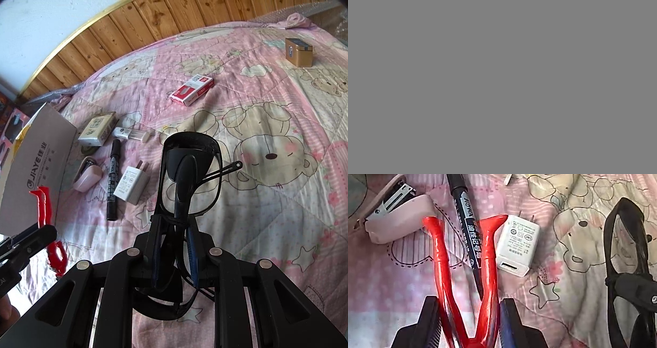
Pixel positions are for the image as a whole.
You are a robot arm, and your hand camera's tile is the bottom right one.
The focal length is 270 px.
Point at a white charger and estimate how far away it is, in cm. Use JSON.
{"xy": [518, 245], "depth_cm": 21.4}
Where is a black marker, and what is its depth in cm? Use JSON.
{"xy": [465, 219], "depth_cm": 22.5}
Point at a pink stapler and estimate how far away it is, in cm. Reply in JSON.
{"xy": [395, 214], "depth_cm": 20.2}
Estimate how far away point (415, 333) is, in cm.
9.2
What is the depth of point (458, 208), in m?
0.232
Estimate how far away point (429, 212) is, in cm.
21.2
